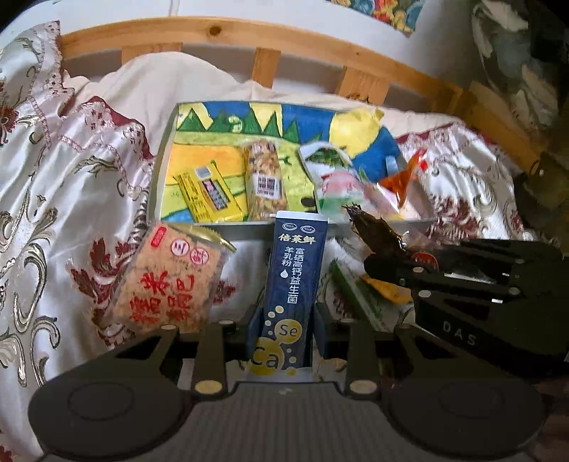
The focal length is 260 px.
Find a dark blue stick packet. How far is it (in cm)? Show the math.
Position in the image: (293, 281)
Endpoints: (265, 290), (315, 298)
Apparent span = sqrt((315 - 265)^2 + (298 - 290)^2) = 51 px
Actual span: about 3.2 cm
Depth = focal length * actual span / apparent span = 260 * 3.2 / 51 = 16.3 cm
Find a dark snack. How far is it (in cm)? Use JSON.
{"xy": [370, 227], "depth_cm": 18.9}
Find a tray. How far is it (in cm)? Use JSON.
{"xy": [162, 167], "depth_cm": 29.2}
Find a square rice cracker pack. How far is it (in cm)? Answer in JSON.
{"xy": [171, 281], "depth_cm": 20.0}
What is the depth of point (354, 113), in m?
0.428
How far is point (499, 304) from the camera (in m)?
0.094
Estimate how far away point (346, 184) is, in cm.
32.4
